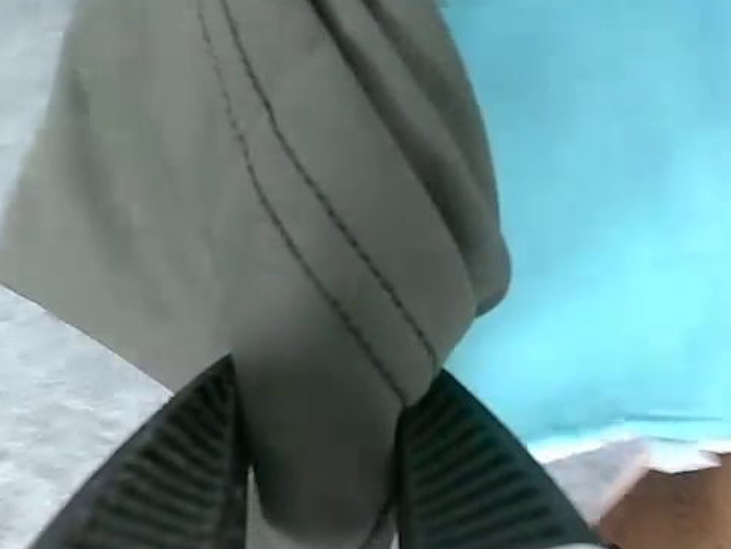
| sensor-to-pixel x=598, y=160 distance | 19.3cm. |
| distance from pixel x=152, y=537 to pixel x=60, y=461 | 21.2cm. |
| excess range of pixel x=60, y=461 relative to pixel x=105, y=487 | 17.9cm. |
